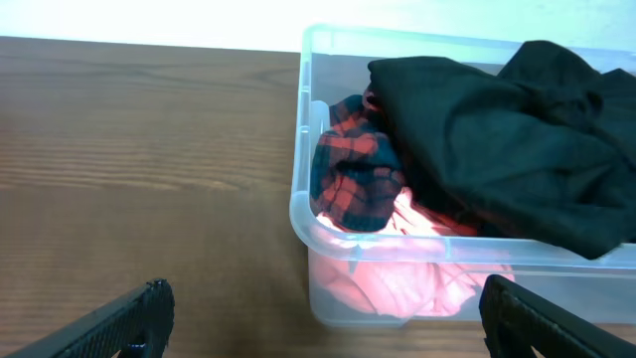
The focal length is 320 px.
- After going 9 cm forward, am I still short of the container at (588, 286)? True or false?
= true
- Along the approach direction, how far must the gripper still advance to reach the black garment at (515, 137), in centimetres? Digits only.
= 11.9
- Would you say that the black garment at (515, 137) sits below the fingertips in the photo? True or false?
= false
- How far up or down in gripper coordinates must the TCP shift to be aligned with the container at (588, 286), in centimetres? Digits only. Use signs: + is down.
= 14.1
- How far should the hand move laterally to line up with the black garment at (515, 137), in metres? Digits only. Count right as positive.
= 0.121
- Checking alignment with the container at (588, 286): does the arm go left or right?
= right
